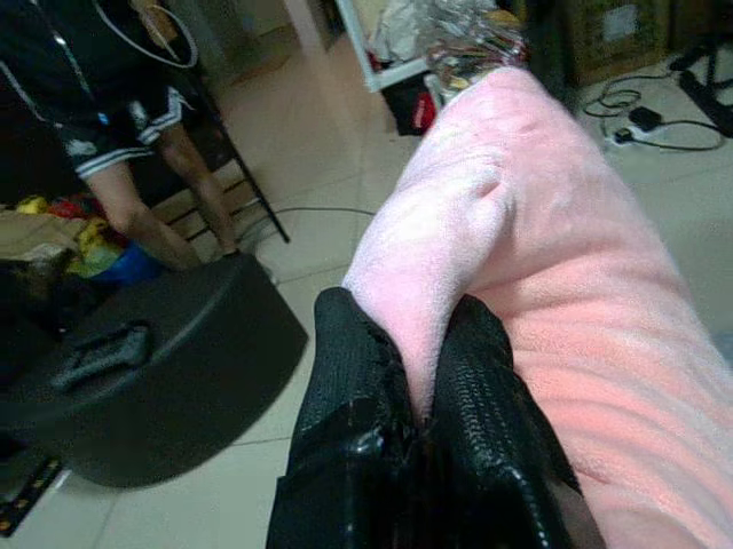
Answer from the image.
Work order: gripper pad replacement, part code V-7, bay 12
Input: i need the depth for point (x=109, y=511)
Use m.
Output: 1.079
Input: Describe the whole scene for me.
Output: Two black textured gripper fingers are pinching a fold of soft pink fabric, with more of the fabric spread out on the right. On the left there's a black rounded piece that looks like a seat or stool with a dark object on top, and a person in black shorts with white trim stands behind it. The floor is pale tile, with cables and assorted clutter toward the back.
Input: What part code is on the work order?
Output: The part code is V-7.
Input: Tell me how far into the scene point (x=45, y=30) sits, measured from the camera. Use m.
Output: 0.979
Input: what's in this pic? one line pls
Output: A gripper with black fingers holding a fold of pink fabric in a cluttered room with a tiled floor, with a person standing at the left.
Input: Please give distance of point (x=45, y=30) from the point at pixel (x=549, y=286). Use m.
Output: 1.233
